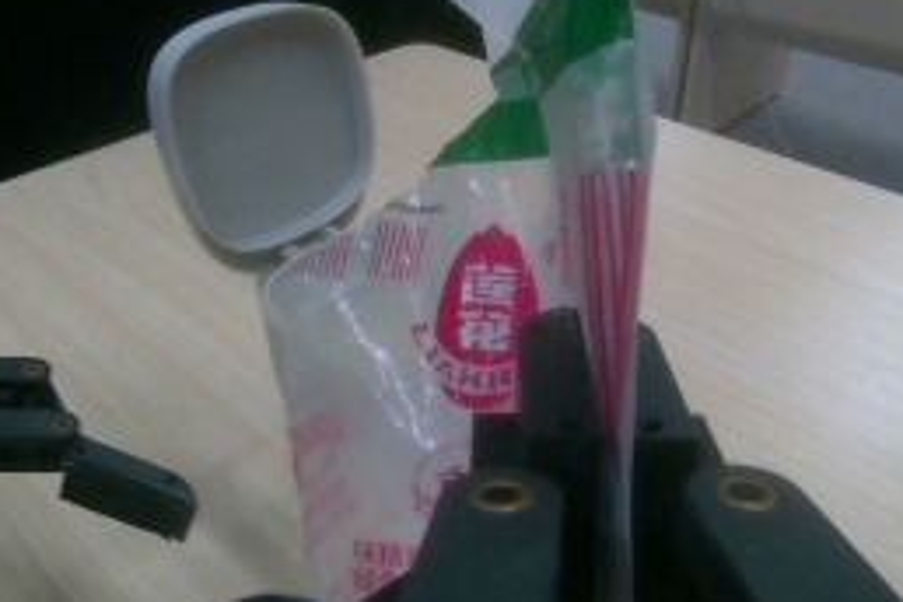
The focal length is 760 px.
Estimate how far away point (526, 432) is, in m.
0.080
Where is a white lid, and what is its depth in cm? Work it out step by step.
Location: (257, 82)
Endpoints: (228, 10), (307, 231)
Apparent size = √((307 − 228)² + (231 − 10)²) = 235 px
True size ≈ 7.6 cm
Distance = focal length × true size ÷ apparent size = 760 × 7.6 ÷ 235 = 24.6 cm
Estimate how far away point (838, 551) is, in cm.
6.2
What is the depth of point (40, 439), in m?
0.215
